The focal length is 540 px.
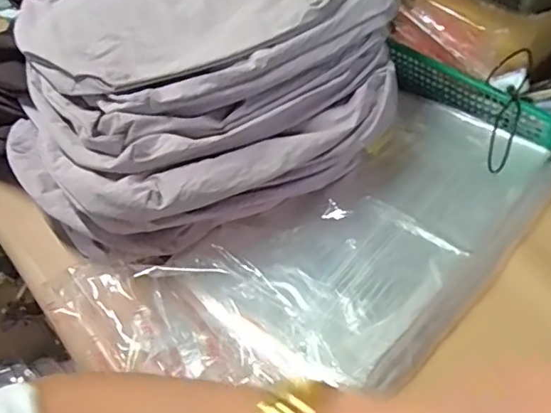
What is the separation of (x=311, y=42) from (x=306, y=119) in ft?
0.26

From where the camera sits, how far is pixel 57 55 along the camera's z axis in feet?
2.02

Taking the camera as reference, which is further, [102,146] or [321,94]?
[321,94]

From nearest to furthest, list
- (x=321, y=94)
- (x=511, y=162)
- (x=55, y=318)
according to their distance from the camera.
(x=55, y=318), (x=321, y=94), (x=511, y=162)

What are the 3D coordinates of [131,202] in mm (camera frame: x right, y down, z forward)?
(-130, -3, 491)

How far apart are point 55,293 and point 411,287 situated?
0.33 m

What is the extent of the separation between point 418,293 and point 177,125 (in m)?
0.29

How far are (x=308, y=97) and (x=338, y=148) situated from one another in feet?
0.20

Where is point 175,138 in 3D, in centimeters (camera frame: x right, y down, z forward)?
(-9.2, -6.3, 50.5)

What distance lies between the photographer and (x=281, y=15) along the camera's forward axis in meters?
0.57

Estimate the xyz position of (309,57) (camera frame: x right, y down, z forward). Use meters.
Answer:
(0.036, -0.155, 0.559)

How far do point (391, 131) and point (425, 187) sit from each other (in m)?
0.13

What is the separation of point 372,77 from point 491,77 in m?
0.23

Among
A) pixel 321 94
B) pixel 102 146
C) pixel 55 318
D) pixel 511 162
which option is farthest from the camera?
pixel 511 162

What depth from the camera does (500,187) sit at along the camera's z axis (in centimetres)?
63.0

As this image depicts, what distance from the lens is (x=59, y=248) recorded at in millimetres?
715

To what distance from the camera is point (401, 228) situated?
585 mm

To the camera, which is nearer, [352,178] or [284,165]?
[284,165]

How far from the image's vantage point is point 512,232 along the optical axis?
23.20 inches

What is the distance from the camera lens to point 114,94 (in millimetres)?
536

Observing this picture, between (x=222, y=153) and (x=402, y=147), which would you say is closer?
(x=222, y=153)

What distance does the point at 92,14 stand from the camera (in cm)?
64.4

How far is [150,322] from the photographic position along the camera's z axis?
497mm
